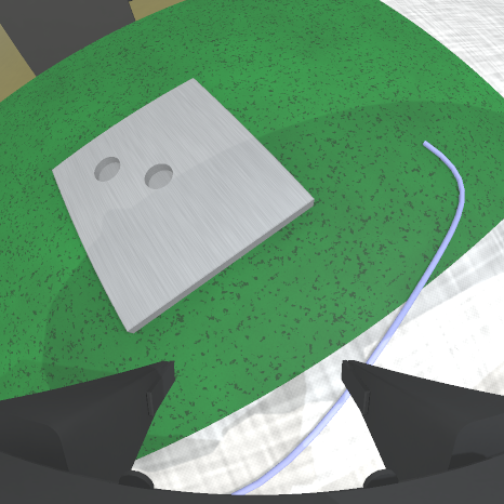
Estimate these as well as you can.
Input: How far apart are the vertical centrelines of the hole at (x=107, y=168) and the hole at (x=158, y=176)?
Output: 0.036 meters.
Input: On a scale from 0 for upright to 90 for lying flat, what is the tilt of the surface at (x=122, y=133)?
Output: 90°.
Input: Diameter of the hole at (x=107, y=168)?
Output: 0.018 meters.
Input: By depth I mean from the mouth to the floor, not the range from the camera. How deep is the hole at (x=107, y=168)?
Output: 0.006 meters.
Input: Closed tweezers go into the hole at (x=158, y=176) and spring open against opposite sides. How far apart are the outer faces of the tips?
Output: 0.017 meters.
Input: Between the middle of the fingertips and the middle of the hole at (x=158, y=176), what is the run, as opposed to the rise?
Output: 0.116 meters.
